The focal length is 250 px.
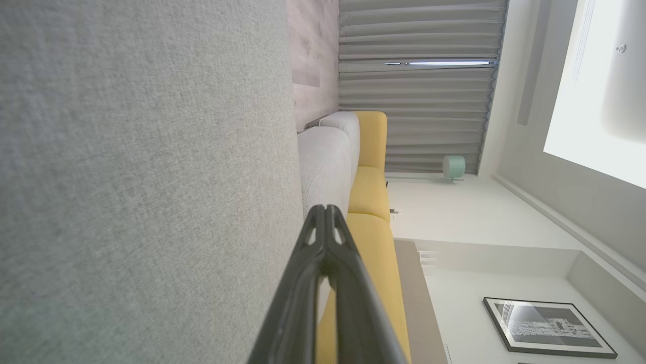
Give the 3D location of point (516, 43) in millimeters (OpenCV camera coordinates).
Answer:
(2331, -1803, 2842)

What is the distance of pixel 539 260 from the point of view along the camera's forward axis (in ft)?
6.090

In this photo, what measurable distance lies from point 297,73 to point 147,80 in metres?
1.605

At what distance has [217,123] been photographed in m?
0.179

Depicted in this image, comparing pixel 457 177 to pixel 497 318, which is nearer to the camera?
pixel 497 318

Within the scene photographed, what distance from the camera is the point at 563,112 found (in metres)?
2.316

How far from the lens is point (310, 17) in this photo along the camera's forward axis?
5.890 ft

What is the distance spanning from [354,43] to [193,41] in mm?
3625

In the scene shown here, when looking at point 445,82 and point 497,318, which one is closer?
point 497,318

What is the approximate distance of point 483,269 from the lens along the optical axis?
1959 millimetres

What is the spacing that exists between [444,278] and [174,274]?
7.043 ft

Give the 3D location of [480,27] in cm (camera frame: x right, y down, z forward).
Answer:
(192.9, -203.6, 290.9)

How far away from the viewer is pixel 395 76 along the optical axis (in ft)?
10.725

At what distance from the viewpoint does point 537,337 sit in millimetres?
1374

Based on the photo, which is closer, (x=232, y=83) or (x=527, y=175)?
(x=232, y=83)

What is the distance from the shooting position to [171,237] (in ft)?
0.464

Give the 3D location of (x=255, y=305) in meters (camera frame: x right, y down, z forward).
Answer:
(-0.068, 0.113, 0.246)

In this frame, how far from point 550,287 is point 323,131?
205.8cm

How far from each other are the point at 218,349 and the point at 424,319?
136.8 cm

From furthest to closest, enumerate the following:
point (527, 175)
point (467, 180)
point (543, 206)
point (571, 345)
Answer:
point (467, 180)
point (527, 175)
point (543, 206)
point (571, 345)

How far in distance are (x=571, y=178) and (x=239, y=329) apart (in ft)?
10.077

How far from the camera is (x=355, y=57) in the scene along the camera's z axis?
327.3 centimetres

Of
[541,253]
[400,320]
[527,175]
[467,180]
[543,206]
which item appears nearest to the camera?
[400,320]
